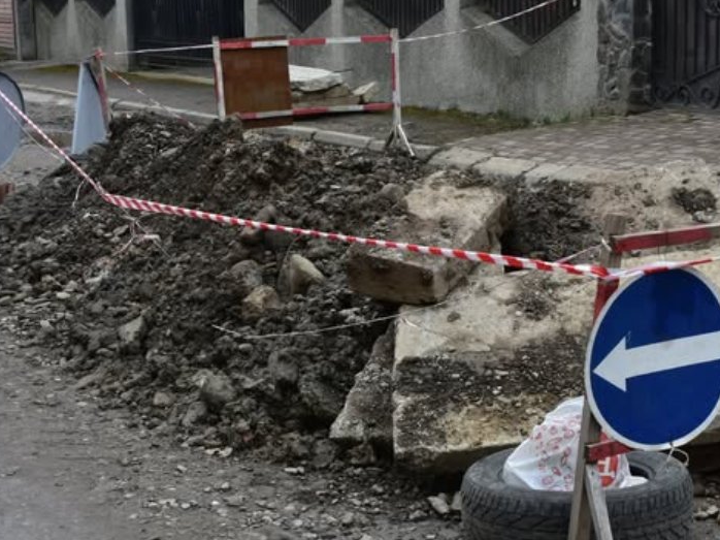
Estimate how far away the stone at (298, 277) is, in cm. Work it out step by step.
Endpoints: (278, 277), (324, 277)
Physical span ≈ 26.1 cm
Span in the image = 324 - 278 = 46 px
Focal length ≈ 1540 px
Distance from the camera = focal length * physical span / span in the image = 1540 * 26.1 / 46 = 873.8 cm
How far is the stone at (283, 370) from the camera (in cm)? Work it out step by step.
Endpoints: (284, 348), (284, 387)
Physical span ≈ 19.0 cm
Span in the image = 387 - 348 = 39 px
Distance from the camera = focal length * physical span / span in the image = 1540 * 19.0 / 39 = 750.3 cm
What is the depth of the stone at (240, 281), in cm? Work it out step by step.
Endpoints: (226, 290), (260, 265)
Physical span ≈ 24.1 cm
Span in the image = sqrt((260 - 226)^2 + (290 - 265)^2) = 42 px
Distance from the camera = focal length * physical span / span in the image = 1540 * 24.1 / 42 = 883.7 cm
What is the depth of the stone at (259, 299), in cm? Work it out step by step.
Endpoints: (242, 301), (281, 301)
Physical span ≈ 21.7 cm
Span in the image = 281 - 242 = 39 px
Distance from the camera = focal length * physical span / span in the image = 1540 * 21.7 / 39 = 856.9 cm
